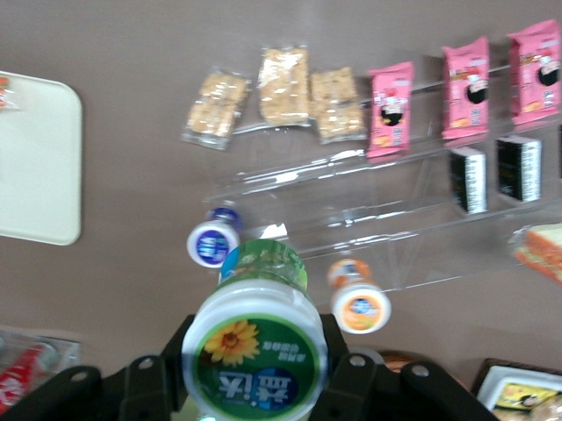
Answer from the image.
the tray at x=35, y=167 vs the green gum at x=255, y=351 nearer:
green gum
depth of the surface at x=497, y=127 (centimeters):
50.7
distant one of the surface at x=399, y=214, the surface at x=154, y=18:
surface at x=399, y=214
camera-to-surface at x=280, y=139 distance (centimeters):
53.1
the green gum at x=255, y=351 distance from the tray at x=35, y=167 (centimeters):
59.6
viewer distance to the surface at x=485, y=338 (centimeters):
63.3
